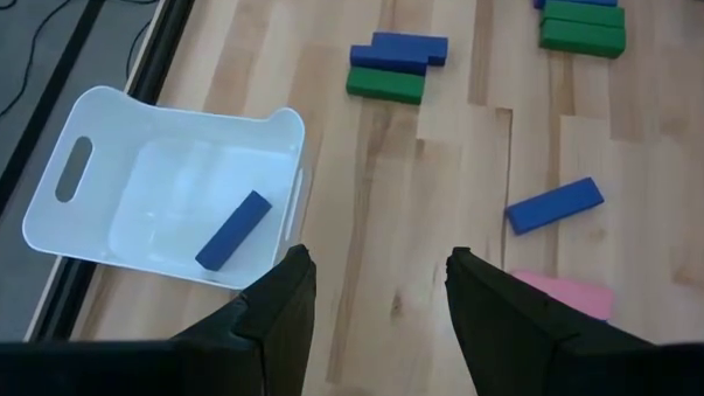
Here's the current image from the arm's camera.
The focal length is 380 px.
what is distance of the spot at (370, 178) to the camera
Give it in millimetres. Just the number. 351
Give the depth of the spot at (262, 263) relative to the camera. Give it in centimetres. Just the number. 32.9
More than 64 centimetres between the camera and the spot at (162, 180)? No.
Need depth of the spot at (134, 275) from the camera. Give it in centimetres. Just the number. 33.8
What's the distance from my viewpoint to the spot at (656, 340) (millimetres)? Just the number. 293
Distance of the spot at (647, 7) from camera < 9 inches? No.
